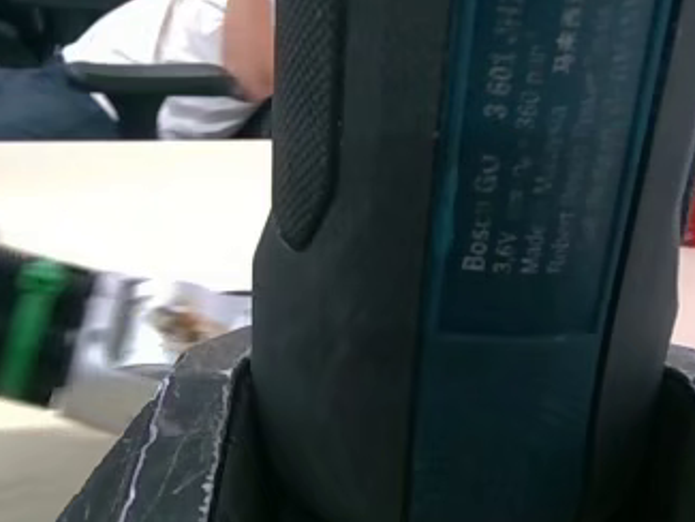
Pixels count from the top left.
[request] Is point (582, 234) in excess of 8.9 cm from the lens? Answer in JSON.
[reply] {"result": false}
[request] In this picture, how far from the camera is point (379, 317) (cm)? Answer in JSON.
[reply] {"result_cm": 6.2}
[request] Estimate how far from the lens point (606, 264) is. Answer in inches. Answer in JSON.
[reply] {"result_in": 2.4}
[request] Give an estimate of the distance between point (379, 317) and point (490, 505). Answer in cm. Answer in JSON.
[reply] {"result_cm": 1.9}
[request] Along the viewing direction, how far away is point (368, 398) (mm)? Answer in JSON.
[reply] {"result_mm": 65}
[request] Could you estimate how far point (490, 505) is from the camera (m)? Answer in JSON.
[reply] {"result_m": 0.068}
